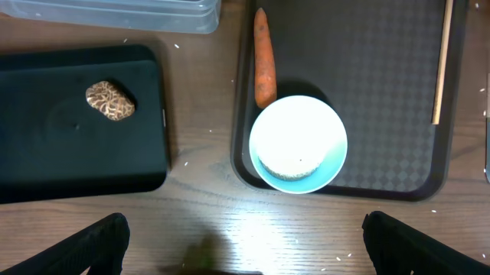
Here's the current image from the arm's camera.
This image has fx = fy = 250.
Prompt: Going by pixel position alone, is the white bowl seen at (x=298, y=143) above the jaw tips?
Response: Yes.

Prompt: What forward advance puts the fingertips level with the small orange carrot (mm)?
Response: For the fingertips to be even with the small orange carrot, the arm must advance 268 millimetres.

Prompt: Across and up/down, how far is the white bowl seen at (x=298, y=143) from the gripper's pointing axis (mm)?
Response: The in-plane displacement from the gripper axis to the white bowl seen at (x=298, y=143) amounts to 69 millimetres to the right and 83 millimetres down.

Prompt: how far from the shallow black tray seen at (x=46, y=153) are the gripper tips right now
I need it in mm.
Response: Right now, the shallow black tray is 380 millimetres from the gripper tips.

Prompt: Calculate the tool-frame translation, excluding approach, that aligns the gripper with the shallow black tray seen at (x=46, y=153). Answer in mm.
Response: The in-plane displacement from the gripper axis to the shallow black tray seen at (x=46, y=153) amounts to 284 millimetres to the left and 101 millimetres down.

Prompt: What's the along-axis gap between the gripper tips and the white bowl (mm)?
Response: Along where the gripper points, the separation between its tips and the white bowl is 227 millimetres.

